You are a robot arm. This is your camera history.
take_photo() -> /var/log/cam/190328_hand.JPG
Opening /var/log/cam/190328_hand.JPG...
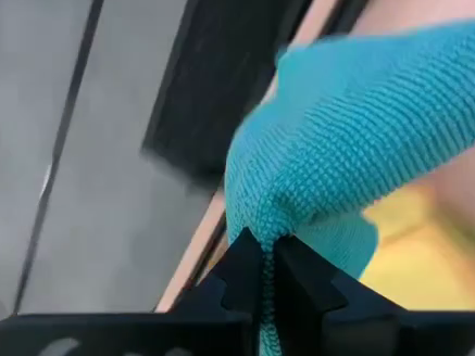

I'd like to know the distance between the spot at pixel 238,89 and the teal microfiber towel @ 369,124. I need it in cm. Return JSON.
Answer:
{"answer_cm": 58.9}
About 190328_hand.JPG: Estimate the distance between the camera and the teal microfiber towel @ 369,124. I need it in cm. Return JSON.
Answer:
{"answer_cm": 9.6}
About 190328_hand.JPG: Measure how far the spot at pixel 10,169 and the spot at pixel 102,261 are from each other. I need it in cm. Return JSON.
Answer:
{"answer_cm": 96.1}
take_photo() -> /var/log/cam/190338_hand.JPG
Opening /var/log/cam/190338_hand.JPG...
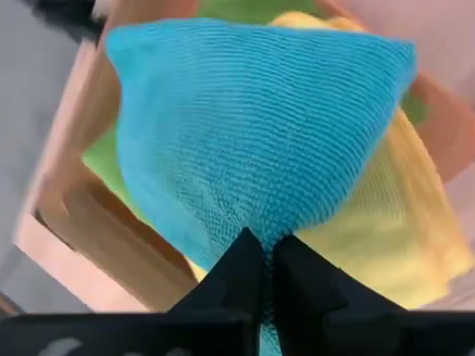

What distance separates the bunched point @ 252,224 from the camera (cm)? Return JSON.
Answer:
{"answer_cm": 10.2}
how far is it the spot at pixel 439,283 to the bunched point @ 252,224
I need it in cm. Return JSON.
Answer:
{"answer_cm": 11.6}
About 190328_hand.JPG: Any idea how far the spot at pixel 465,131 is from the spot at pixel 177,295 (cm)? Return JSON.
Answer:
{"answer_cm": 39.1}
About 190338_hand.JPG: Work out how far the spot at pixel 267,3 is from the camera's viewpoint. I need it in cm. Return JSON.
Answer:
{"answer_cm": 17.4}
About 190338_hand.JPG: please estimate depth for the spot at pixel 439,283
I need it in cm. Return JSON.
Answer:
{"answer_cm": 16.6}
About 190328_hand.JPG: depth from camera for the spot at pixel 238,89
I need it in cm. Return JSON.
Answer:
{"answer_cm": 66.4}
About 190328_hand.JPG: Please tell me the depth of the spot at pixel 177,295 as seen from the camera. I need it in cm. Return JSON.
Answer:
{"answer_cm": 42.6}
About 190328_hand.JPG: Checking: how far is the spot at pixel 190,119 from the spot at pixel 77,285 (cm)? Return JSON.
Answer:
{"answer_cm": 167.5}
